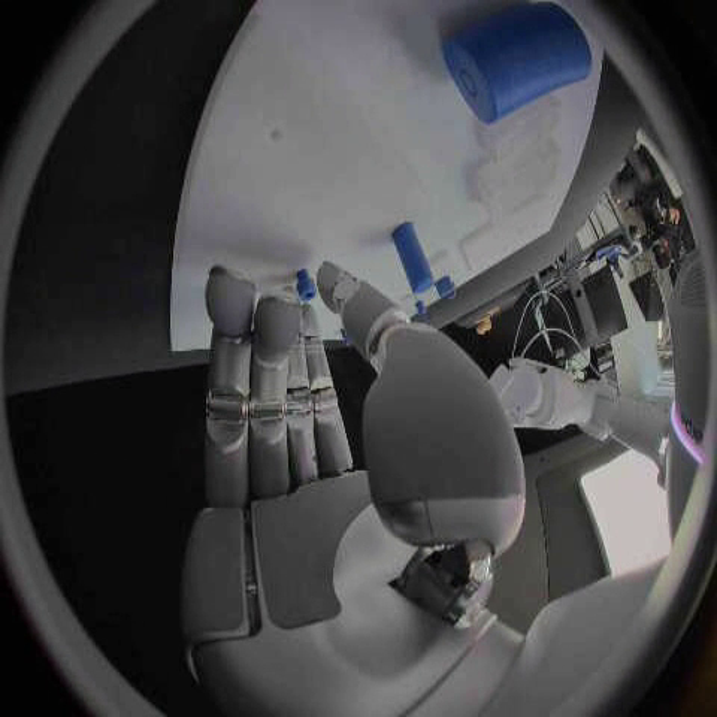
Need depth of pixel (286, 188) from the camera. Give it in cm. -> Approx. 7.9 cm
Along the viewing direction, how far away is pixel (326, 169)? Give it in cm. -> Approx. 7.8 cm
How far are pixel (260, 191) and pixel (263, 165) from each other? Give it in cm. -> Approx. 1.2 cm
Estimate the camera's range to pixel (260, 191). Give it in cm. -> Approx. 7.4 cm
How far is pixel (359, 229) located from pixel (286, 188)? Give it in cm. -> Approx. 5.9 cm
How far back from the lens is pixel (359, 229)? Give it in cm. -> Approx. 12.6 cm
Estimate depth: pixel (448, 271). Give it in cm. -> Approx. 25.2 cm
How far is pixel (263, 165) from me, looking through this camera? Give it in cm. -> Approx. 6.3 cm
